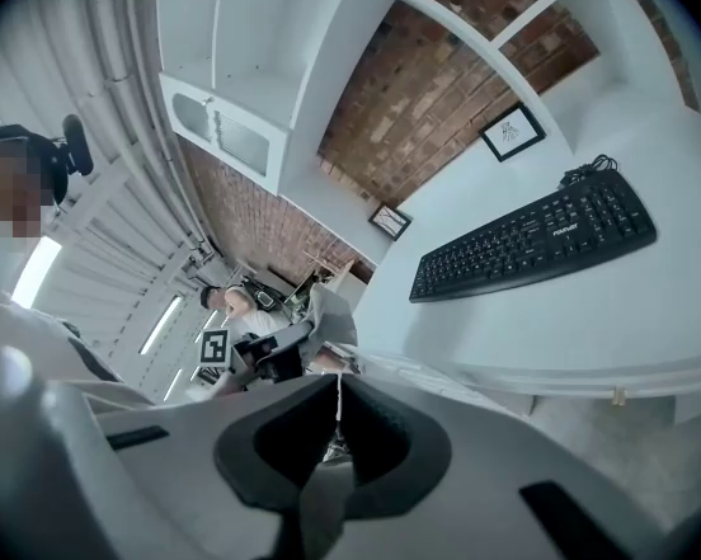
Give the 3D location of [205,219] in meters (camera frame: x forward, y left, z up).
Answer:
(2.194, 1.985, 0.850)

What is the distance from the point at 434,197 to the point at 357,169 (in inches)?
14.65

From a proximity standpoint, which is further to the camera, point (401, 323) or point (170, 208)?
point (170, 208)

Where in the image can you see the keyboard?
(536, 238)

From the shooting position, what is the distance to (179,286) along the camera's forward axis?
9.413 feet

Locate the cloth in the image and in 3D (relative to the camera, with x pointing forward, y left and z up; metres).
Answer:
(328, 314), at (0.331, 0.039, -0.060)

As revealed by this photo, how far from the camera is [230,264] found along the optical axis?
367.0 centimetres

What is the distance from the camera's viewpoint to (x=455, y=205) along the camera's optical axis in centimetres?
54.1

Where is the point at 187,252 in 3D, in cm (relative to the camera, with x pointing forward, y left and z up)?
(249.3, 259.7, 46.1)

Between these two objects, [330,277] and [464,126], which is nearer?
[464,126]

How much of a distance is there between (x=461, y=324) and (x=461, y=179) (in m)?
0.530

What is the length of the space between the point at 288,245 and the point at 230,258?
2382 mm

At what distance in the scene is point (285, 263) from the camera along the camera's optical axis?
2240mm

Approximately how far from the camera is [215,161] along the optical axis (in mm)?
1146

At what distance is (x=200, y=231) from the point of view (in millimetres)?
2168

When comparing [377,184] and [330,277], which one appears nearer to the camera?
[377,184]

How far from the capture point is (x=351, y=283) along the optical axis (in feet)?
4.617

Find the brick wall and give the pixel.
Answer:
(447, 83)

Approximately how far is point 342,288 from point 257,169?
931mm

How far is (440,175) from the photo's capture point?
0.603 meters
